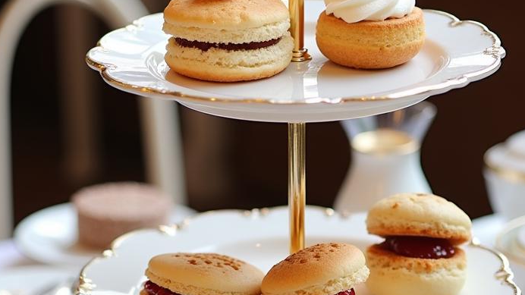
Along its longest axis, the top tier plate at pixel column 303, row 81 measures 18.6cm.
The depth of the saucer at pixel column 61, row 236 is 129.1cm.
Going straight from the top tier plate at pixel column 303, row 81 to the saucer at pixel column 61, row 236 covers 49.4cm.
